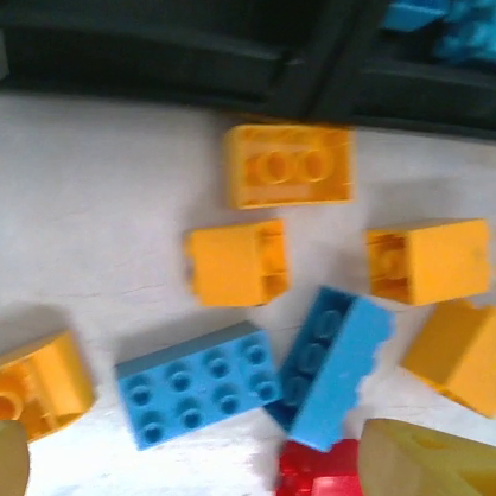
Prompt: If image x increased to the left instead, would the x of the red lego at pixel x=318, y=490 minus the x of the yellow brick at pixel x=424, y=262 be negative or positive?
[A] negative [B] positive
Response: [B]

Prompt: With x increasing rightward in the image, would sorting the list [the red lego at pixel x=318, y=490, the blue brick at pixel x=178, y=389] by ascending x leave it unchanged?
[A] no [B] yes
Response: [A]

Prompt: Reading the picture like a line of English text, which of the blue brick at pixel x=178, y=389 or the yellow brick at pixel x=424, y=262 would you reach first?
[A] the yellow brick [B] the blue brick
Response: [B]

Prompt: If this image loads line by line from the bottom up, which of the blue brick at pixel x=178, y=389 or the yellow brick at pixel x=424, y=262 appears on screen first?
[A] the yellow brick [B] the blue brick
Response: [B]

